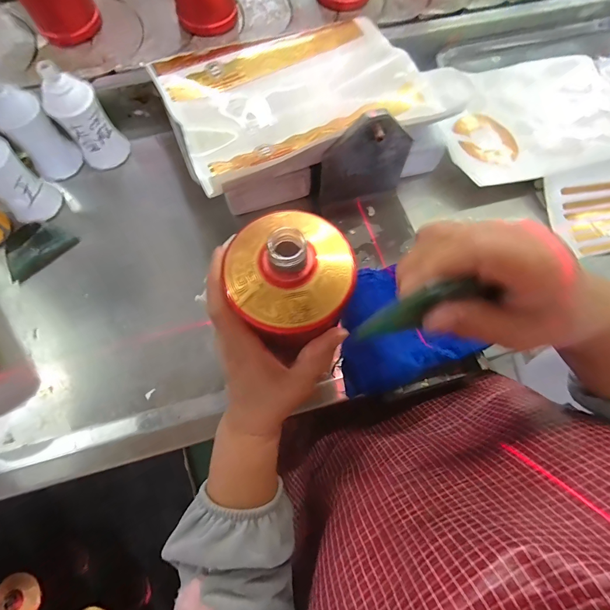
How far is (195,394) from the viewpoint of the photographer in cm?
34.9

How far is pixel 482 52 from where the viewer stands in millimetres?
497

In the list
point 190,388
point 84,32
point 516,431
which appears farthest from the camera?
point 84,32

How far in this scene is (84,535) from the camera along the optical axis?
0.785 metres

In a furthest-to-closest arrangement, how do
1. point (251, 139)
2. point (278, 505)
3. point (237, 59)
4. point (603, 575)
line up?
point (237, 59)
point (251, 139)
point (278, 505)
point (603, 575)

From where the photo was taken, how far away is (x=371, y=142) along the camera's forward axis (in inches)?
13.13

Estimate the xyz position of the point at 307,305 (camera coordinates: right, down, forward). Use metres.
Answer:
(0.002, 0.000, 0.207)

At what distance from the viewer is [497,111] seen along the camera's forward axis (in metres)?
0.480

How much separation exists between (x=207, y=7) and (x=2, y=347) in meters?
0.531

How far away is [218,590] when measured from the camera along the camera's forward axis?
24.3cm

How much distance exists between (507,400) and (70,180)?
57.6 cm

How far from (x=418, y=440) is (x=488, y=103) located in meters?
0.492

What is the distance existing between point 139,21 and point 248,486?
0.656 meters

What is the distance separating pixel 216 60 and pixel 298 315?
0.410 meters

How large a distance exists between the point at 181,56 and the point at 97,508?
989mm

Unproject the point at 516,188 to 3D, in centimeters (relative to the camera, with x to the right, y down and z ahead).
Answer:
(27.5, -15.2, 42.6)

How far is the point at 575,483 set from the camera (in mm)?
193

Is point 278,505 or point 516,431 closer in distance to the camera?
point 516,431

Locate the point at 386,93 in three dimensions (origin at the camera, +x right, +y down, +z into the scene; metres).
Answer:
(0.101, -0.262, 0.404)

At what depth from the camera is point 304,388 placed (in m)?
0.245

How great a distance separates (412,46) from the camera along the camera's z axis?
0.499m

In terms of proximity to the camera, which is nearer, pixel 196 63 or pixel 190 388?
pixel 190 388

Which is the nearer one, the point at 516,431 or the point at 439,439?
the point at 516,431
